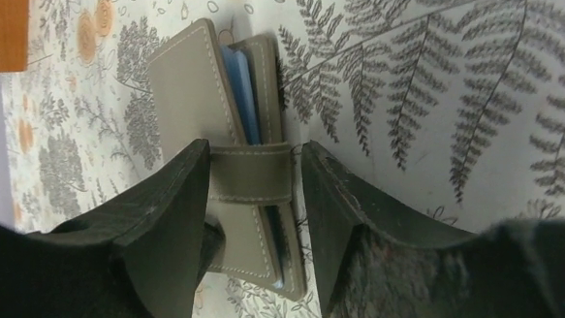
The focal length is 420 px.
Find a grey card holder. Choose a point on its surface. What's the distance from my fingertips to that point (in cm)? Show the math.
Where the fingertips would meet: pixel (256, 150), depth ≈ 14.9 cm
Grey card holder: pixel (250, 181), depth ≈ 15.2 cm
Ahead = object depth - fingertip depth = 15.2 - 14.9 = 0.3 cm
Right of the fingertips ≈ -0.2 cm
Down from the fingertips ≈ 1.2 cm
Total distance = sqrt(ahead^2 + right^2 + down^2) = sqrt(0.3^2 + (-0.2)^2 + 1.2^2) = 1.3 cm
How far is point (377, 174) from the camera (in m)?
0.13
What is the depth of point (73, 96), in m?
0.35
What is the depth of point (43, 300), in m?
0.04
